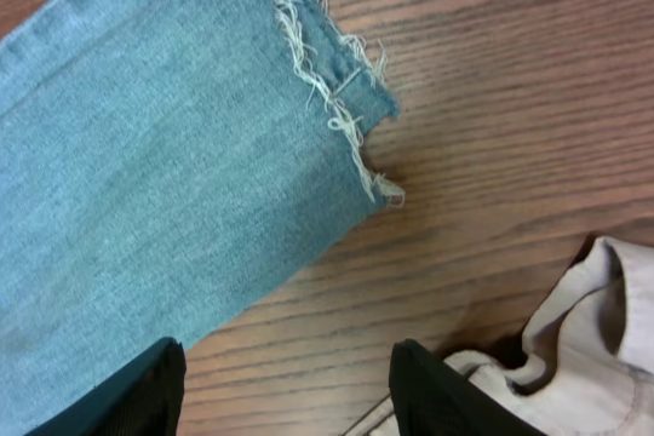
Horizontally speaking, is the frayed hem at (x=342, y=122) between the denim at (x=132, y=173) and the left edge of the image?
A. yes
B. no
B
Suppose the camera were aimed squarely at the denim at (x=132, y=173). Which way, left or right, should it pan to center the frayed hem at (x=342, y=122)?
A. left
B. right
B
